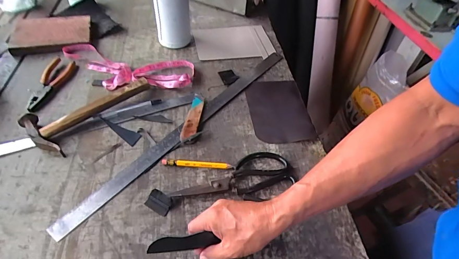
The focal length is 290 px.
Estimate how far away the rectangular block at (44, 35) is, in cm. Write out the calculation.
Edge pixels: (8, 40), (90, 30)
Real span parallel to the image plane ≈ 21.4 cm
Span in pixels = √((90 − 8)² + (40 − 30)²) = 83 px
Depth = focal length × real span / span in pixels = 290 × 21.4 / 83 = 74.8 cm
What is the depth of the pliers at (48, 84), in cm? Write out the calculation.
Edge pixels: (74, 61), (26, 109)
Real span parallel to the image plane ≈ 14.7 cm
Span in pixels = √((74 − 26)² + (109 − 61)²) = 68 px
Depth = focal length × real span / span in pixels = 290 × 14.7 / 68 = 62.7 cm
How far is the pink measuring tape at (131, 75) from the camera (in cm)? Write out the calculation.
Edge pixels: (64, 56), (193, 78)
Real span parallel to the image plane ≈ 30.0 cm
Span in pixels = √((193 − 64)² + (78 − 56)²) = 131 px
Depth = focal length × real span / span in pixels = 290 × 30.0 / 131 = 66.4 cm
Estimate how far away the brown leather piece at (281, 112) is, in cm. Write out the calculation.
Edge pixels: (245, 90), (317, 137)
Real span parallel to the image plane ≈ 18.2 cm
Span in pixels = √((317 − 245)² + (137 − 90)²) = 86 px
Depth = focal length × real span / span in pixels = 290 × 18.2 / 86 = 61.4 cm
